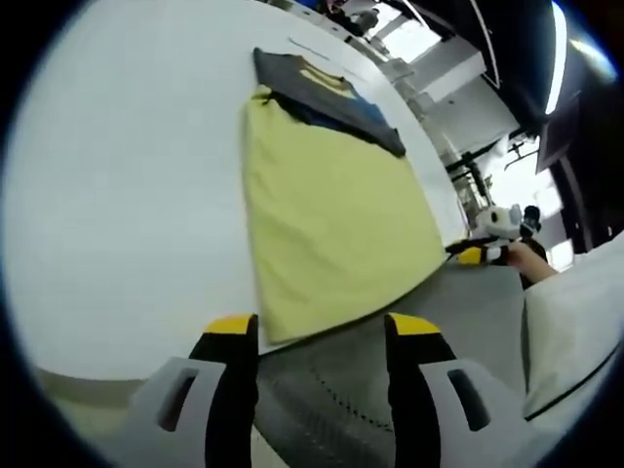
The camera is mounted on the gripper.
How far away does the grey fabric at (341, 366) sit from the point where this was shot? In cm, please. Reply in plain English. The grey fabric at (341, 366) lies at roughly 15.2 centimeters from the camera.
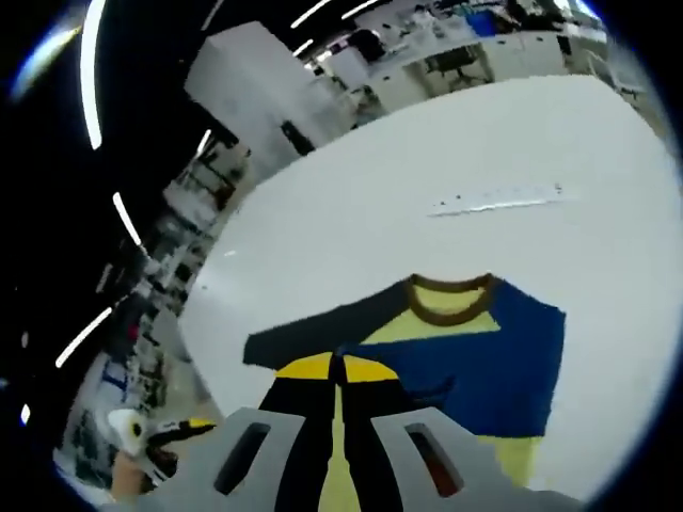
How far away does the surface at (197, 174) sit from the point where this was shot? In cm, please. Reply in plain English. The surface at (197, 174) lies at roughly 447.9 centimeters from the camera.
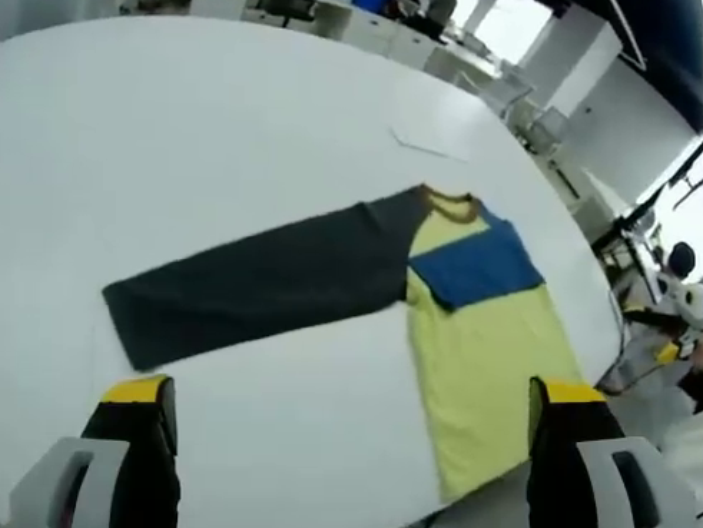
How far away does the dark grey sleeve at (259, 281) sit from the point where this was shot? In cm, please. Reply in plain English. The dark grey sleeve at (259, 281) lies at roughly 28.6 centimeters from the camera.
